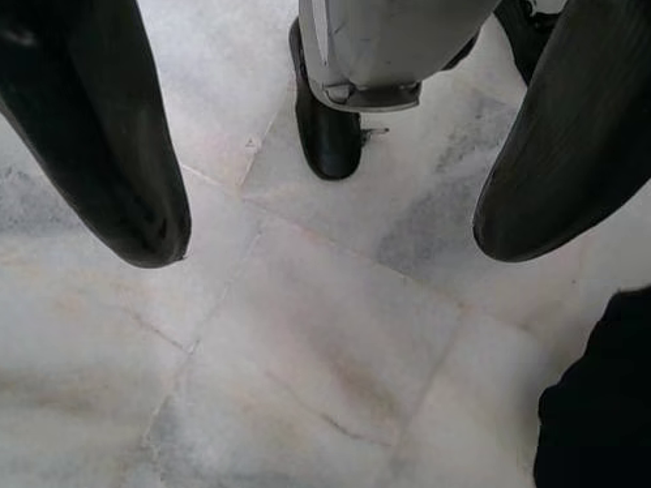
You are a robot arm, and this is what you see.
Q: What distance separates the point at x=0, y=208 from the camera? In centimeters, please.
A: ~58.9 cm
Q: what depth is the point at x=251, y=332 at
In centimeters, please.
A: ~61.4 cm
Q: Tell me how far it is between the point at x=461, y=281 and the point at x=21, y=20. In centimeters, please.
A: ~61.0 cm
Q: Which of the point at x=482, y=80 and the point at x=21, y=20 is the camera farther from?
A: the point at x=482, y=80
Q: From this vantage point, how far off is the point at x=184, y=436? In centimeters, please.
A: ~60.4 cm
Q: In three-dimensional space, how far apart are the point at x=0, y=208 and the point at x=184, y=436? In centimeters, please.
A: ~33.5 cm
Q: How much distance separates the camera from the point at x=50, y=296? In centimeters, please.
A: ~59.2 cm
